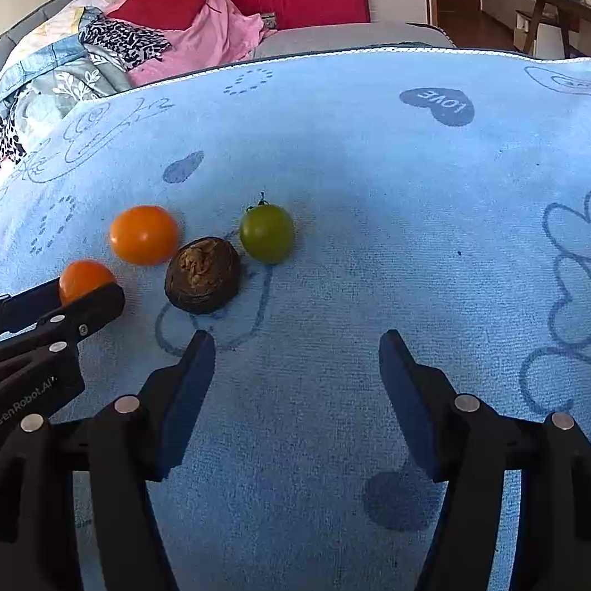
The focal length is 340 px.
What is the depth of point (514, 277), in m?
0.144
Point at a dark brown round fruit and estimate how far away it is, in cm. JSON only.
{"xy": [203, 271], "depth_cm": 15.8}
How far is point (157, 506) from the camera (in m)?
0.109
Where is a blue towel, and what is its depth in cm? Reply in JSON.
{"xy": [497, 209], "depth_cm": 17.2}
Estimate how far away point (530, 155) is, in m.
0.192
